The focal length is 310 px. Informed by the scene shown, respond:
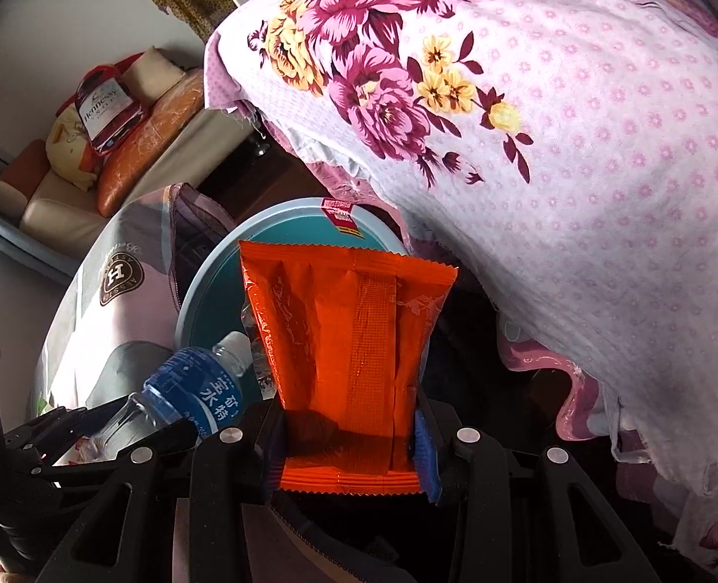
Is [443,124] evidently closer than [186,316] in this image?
Yes

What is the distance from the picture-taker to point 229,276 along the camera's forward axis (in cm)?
29.5

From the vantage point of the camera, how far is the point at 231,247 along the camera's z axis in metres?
0.284

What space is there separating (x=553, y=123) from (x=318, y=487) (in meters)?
0.182

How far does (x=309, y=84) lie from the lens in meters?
0.266

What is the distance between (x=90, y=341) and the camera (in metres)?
0.254

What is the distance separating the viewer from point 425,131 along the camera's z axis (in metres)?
0.194

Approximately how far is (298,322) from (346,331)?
1.6 cm

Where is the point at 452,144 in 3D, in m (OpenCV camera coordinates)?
(0.063, -0.098, 0.182)

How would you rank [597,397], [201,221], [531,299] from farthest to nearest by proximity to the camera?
1. [201,221]
2. [597,397]
3. [531,299]

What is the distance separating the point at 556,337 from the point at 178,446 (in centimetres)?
27.2

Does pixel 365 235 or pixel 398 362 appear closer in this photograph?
pixel 398 362

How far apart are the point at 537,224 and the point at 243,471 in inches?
7.16

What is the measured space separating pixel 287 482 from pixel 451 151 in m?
0.212

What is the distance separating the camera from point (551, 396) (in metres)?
0.487

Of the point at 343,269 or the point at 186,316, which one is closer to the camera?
the point at 343,269

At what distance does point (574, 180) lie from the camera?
0.112 meters

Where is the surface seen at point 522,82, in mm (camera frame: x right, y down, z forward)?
(77, -99, 104)

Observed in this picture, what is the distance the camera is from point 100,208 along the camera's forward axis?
773mm

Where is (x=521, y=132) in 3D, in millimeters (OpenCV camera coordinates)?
(82, -81, 124)

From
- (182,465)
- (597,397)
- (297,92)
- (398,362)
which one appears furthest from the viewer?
(297,92)

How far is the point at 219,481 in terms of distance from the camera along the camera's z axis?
0.186 ft

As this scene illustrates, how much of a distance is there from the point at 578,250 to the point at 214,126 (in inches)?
43.21
